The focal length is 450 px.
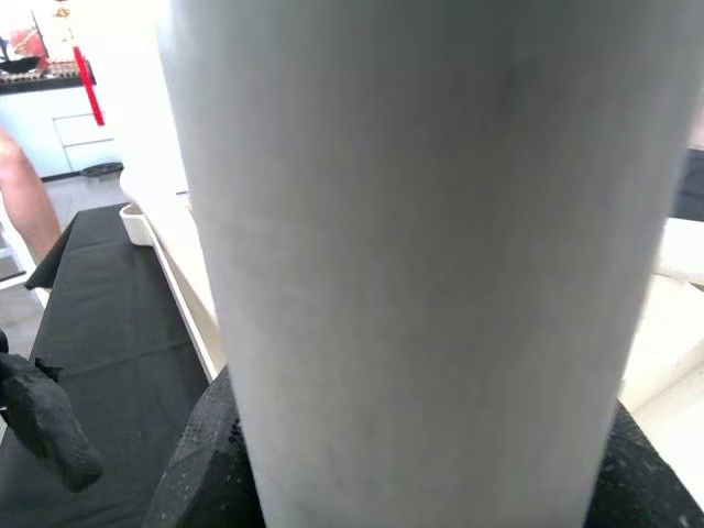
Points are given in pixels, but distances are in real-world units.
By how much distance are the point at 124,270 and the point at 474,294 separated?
0.574 m

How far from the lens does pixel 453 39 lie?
0.125 feet

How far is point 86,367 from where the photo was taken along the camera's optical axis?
1.251 ft

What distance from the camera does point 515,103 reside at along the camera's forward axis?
40mm

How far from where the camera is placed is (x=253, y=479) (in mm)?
64

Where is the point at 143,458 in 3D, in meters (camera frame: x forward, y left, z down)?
(0.298, 0.141, 0.133)

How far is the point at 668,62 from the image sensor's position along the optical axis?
4.1 cm

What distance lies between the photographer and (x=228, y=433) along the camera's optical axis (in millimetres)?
65

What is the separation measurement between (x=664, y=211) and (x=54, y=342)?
19.38 inches

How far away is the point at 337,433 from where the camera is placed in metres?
0.056

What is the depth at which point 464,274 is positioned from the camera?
0.151ft

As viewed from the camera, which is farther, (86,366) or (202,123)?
(86,366)

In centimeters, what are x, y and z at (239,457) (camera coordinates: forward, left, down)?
(6.3, 1.6, 2.8)

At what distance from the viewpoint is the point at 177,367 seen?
374 millimetres

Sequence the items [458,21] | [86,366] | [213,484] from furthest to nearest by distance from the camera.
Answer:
[86,366]
[213,484]
[458,21]

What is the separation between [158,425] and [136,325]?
0.144m

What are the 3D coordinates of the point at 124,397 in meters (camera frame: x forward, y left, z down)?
(0.346, 0.178, 0.107)

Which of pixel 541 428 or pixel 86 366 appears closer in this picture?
pixel 541 428

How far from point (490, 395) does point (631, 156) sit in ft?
0.097

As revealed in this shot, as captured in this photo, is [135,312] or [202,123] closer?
[202,123]

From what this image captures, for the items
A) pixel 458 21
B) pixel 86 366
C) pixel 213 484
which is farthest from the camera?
pixel 86 366

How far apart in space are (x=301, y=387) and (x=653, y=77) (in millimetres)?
49
